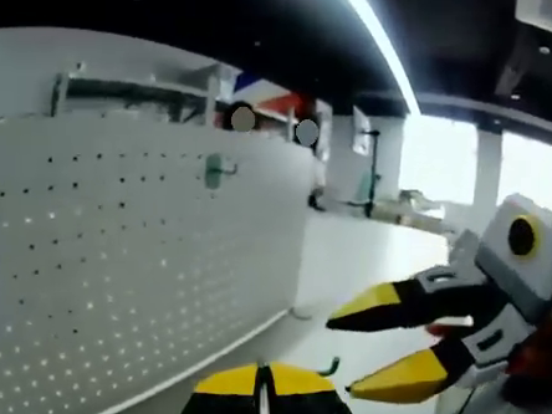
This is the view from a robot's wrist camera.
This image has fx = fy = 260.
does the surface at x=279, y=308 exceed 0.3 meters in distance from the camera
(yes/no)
Yes
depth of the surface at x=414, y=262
Roughly 1.006 meters
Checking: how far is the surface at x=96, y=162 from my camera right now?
Roughly 0.210 meters
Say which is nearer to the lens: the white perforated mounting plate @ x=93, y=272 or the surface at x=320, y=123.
The white perforated mounting plate @ x=93, y=272
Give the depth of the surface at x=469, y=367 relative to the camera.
Roughly 0.089 meters
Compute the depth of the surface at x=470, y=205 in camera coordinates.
Roughly 4.180 meters
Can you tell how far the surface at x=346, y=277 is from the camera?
Roughly 0.809 meters
